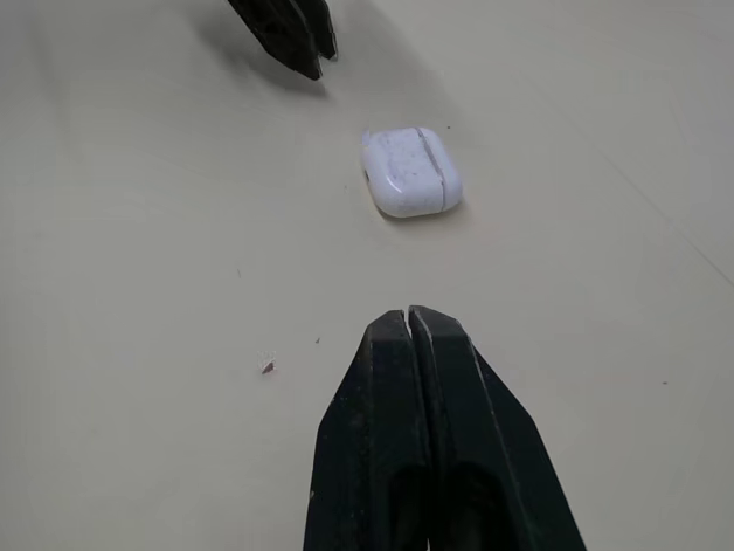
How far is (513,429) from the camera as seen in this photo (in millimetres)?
62

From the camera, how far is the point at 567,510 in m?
0.055

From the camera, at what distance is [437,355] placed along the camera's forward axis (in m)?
0.072

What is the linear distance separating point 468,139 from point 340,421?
233mm

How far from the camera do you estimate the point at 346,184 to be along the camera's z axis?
23.7 cm

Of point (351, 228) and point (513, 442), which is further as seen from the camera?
point (351, 228)

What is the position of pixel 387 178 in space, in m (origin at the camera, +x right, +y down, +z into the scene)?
(0.010, -0.046, 0.218)

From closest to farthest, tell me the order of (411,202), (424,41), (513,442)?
1. (513,442)
2. (411,202)
3. (424,41)

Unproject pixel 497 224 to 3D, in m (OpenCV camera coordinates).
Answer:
(0.067, -0.026, 0.233)

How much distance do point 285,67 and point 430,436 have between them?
0.890 ft

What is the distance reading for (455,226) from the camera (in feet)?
0.756

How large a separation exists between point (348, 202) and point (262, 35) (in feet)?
0.348

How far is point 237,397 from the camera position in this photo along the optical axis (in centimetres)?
16.9

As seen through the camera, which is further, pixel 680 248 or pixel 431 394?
pixel 680 248

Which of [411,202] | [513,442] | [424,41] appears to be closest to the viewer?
[513,442]

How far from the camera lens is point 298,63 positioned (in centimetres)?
25.6

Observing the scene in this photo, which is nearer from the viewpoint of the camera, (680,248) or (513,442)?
(513,442)

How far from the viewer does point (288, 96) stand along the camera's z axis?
0.267 m

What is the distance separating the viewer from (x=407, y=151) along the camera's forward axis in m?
0.228

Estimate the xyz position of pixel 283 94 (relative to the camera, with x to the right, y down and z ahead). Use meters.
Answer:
(-0.049, -0.106, 0.268)

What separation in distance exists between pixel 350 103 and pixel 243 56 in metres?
0.075

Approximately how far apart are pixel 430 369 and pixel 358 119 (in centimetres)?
22.1
